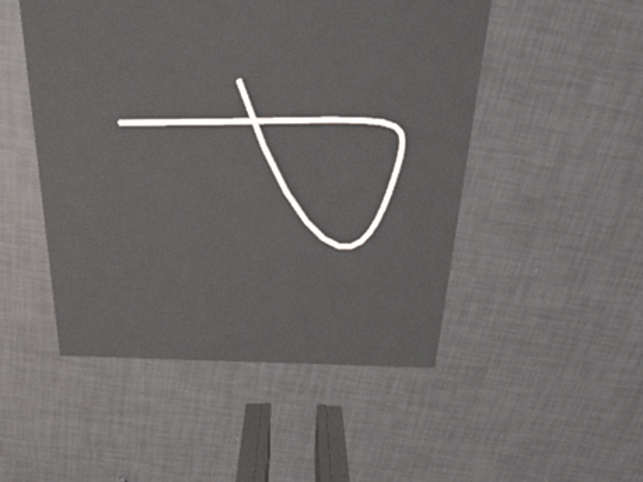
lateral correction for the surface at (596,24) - 7.5 inches to the right
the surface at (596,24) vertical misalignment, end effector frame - 2.8 inches up
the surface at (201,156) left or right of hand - left
